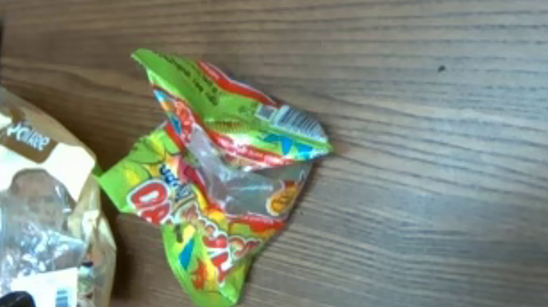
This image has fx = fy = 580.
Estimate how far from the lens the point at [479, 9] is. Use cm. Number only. 34.1
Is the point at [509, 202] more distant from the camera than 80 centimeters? No.
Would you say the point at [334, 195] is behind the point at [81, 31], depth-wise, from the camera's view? No.
